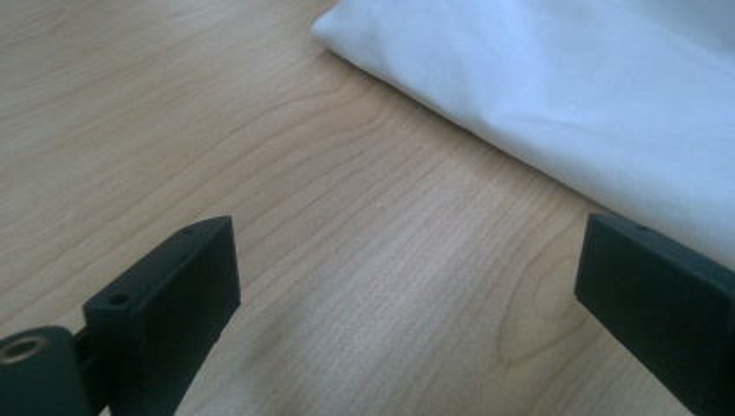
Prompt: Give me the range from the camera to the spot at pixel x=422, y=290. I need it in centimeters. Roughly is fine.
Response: 12cm

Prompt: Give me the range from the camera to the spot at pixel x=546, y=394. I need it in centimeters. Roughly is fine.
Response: 10cm

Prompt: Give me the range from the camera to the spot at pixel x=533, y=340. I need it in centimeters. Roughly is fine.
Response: 11cm

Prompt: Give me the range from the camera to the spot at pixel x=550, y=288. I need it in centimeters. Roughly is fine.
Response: 12cm

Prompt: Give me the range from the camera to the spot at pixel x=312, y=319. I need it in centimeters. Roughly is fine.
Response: 12cm

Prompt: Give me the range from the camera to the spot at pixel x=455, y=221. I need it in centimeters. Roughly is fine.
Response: 13cm

